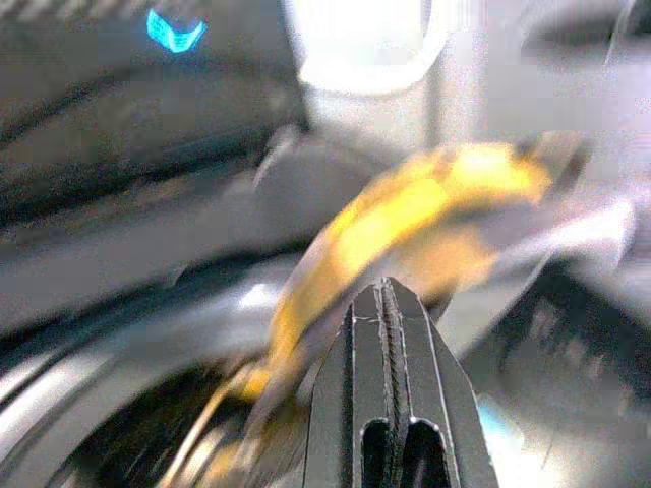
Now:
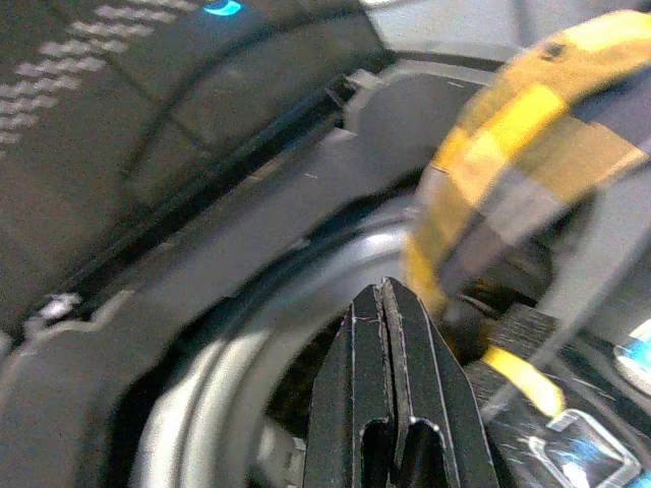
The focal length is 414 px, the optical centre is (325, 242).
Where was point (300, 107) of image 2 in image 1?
[214, 142]
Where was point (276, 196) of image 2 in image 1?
[162, 218]
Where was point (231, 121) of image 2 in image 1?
[138, 131]
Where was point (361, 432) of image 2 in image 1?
on the gripper
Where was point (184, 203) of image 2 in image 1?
[56, 197]
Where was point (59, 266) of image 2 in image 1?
out of view
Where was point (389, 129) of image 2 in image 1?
[292, 188]
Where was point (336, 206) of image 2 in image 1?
[222, 247]
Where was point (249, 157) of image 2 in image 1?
[146, 172]
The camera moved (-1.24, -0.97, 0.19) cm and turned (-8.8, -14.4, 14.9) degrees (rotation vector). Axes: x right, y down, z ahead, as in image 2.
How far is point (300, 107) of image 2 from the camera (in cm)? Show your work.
In image 1: (214, 142)
Lens distortion: small
Without the rotation = (214, 142) rotated by (8.8, 14.4, -14.9) degrees = (287, 97)
Disparity in x = 287 - 300 = -13 px
Pixels from centre = 287 - 325 = -38 px
Depth = (focal length * move right - pixels from centre * move ahead) / disparity = (414 * (-1.24) - (-38) * 0.19) / (-13) = (-513.36 - (-7.22)) / (-13) = -506.14 / (-13) = 38.9 cm
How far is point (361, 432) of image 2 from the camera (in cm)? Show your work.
In image 1: it moves with the camera, so can't triangulate
Estimated depth: about 6.7 cm
